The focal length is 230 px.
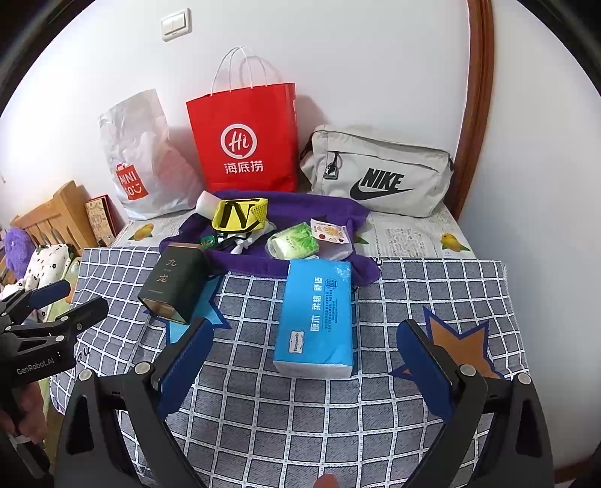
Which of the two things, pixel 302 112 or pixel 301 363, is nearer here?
pixel 301 363

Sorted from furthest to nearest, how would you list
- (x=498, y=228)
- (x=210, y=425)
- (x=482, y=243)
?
1. (x=482, y=243)
2. (x=498, y=228)
3. (x=210, y=425)

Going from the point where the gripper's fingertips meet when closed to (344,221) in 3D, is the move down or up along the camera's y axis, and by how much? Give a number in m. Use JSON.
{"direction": "up", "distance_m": 0.104}

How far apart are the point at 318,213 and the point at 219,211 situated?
8.33 inches

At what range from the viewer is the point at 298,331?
0.25 metres

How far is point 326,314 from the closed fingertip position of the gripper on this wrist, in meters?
0.14

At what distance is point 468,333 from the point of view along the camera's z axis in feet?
0.94

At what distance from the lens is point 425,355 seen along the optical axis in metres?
0.08

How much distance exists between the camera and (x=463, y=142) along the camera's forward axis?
501 mm

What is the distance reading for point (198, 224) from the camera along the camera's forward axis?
1.505 ft

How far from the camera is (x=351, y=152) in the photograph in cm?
45.5

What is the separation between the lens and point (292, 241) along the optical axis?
0.39 meters

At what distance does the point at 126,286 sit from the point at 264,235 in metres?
0.31

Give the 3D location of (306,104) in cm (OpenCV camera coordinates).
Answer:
(0.3, -38.5, 49.9)

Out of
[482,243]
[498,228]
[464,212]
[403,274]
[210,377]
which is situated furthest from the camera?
[464,212]

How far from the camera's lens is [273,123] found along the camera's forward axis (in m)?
0.42

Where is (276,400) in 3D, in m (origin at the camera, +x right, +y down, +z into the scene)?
(-0.036, 0.178, 0.243)

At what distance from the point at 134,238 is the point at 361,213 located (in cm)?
56.2

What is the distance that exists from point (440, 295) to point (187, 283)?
407 millimetres

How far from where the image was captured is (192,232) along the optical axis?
1.450 ft

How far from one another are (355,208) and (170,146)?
1.528 ft

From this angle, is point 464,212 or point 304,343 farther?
point 464,212

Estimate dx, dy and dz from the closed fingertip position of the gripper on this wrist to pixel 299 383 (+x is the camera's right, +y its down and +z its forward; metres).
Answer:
(-0.008, 0.123, 0.129)

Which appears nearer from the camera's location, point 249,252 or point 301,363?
point 301,363

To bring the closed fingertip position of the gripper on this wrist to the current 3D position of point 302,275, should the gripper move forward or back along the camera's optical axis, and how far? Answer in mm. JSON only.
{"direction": "forward", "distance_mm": 183}

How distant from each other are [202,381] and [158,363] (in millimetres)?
241

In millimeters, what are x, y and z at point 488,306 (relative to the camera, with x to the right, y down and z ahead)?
(330, 92, 313)
